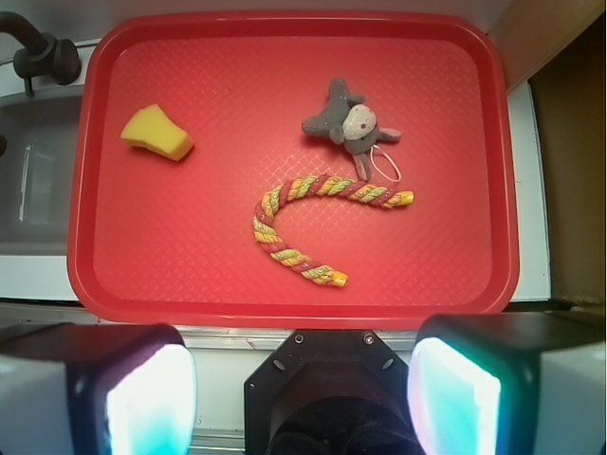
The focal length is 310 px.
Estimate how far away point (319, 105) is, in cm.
30.9
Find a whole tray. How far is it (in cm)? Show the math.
Location: (294, 289)
Opposite edges: (76, 168), (511, 172)
Span in pixels = √((511 − 76)² + (172 − 168)²) = 435 px
Real span ≈ 42.1 cm
Depth = focal length × real span ÷ span in pixels = 310 × 42.1 ÷ 435 = 30.0 cm
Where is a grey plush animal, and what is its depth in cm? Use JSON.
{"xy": [346, 125], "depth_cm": 27.5}
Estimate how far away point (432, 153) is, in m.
0.302
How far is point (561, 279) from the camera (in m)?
0.290
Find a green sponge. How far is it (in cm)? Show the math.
Location: (156, 134)
Opposite edges: (132, 115), (179, 159)
Span in pixels = √((179 − 132)² + (159 − 115)²) = 64 px
Real span ≈ 6.2 cm
Depth = focal length × real span ÷ span in pixels = 310 × 6.2 ÷ 64 = 30.0 cm
